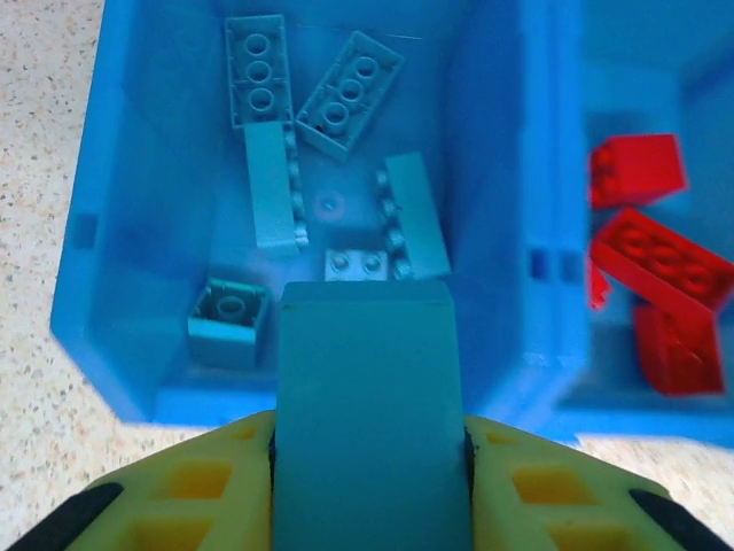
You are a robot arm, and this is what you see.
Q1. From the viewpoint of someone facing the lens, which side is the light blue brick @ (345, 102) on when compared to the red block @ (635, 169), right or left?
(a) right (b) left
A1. (a) right

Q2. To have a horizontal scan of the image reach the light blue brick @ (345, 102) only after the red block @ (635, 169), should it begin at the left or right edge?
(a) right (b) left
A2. (a) right

